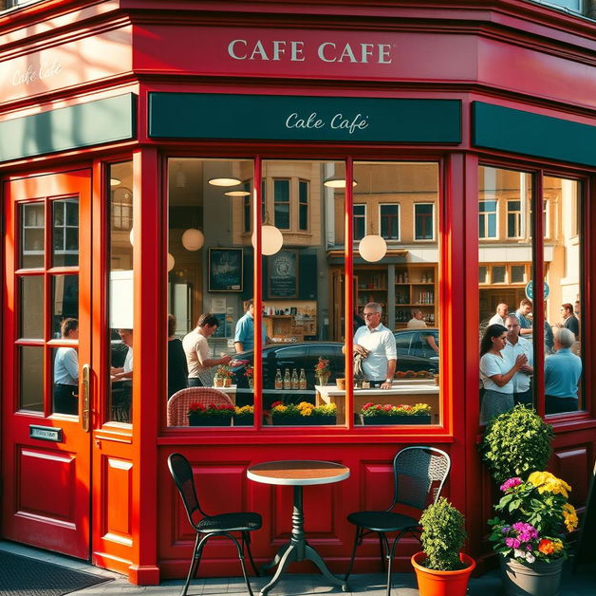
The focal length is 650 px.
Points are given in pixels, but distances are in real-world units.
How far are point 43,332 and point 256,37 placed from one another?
118 inches

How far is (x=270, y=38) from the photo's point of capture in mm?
4890

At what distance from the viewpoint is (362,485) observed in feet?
16.2

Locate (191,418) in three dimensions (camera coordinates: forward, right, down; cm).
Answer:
(507, -83, 93)

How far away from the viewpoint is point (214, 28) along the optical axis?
4.85m

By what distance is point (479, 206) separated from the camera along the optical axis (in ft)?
16.8

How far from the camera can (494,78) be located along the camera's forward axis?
508 cm

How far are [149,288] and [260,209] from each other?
108cm

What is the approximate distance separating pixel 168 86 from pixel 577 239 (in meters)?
3.79

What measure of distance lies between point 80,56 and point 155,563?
391 cm

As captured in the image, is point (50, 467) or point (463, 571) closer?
point (463, 571)

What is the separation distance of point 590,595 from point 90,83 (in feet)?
17.3

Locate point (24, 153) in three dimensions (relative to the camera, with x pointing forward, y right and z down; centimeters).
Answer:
(538, -226, -119)

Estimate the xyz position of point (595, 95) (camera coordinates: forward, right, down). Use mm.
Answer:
(5734, 2614, -1780)

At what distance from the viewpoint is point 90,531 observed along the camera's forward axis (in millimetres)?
5154

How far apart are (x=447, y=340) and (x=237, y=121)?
2.30m

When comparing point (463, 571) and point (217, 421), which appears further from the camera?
point (217, 421)

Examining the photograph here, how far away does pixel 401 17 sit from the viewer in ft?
16.0

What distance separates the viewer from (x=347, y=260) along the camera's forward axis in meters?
5.22

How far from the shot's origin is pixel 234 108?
4835 mm

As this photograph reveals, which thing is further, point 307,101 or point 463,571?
point 307,101
